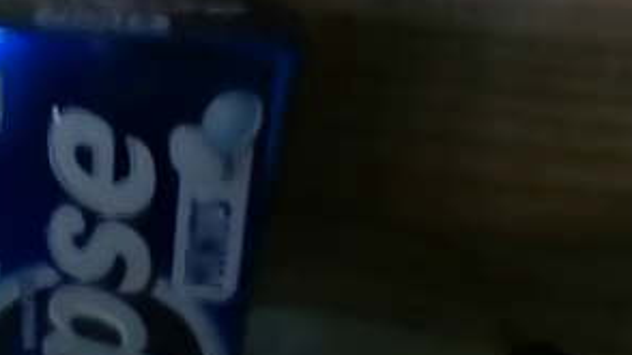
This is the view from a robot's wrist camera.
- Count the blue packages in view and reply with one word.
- One
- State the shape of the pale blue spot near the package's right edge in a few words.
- Rounded oval
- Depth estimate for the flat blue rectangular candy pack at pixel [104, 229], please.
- 0.069 meters
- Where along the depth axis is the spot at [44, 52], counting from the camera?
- 0.061 meters
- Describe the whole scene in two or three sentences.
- A dark, blurry close-up shows part of a shiny blue package with large white lettering turned on its side, on the left of the view. The rest of the view is a dim, brownish surface with faint streaks.
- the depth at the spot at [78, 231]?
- 0.068 meters
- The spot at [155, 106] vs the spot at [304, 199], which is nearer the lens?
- the spot at [155, 106]
